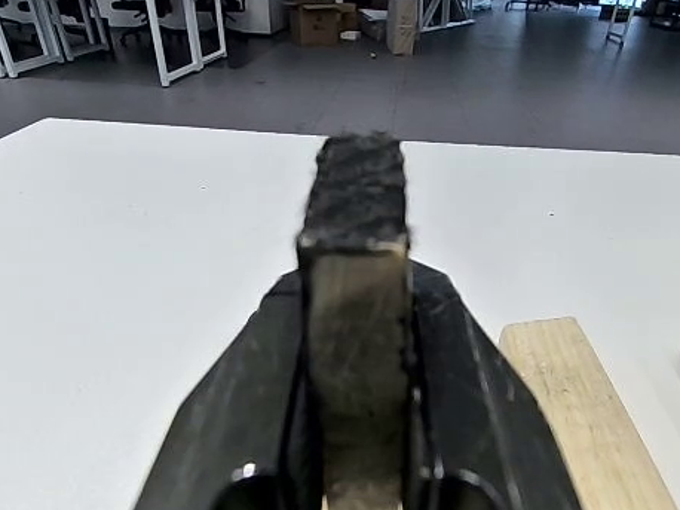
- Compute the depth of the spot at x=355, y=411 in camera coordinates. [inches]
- 2.5 in from the camera.
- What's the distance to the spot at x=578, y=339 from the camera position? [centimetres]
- I'd say 18.8 cm.
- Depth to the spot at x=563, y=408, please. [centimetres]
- Maybe 16.3 cm.
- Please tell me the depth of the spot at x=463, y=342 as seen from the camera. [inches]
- 2.6 in from the camera.
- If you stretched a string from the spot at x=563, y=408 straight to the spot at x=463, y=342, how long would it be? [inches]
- Roughly 4.9 in.
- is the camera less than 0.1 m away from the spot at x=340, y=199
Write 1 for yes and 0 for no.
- 1
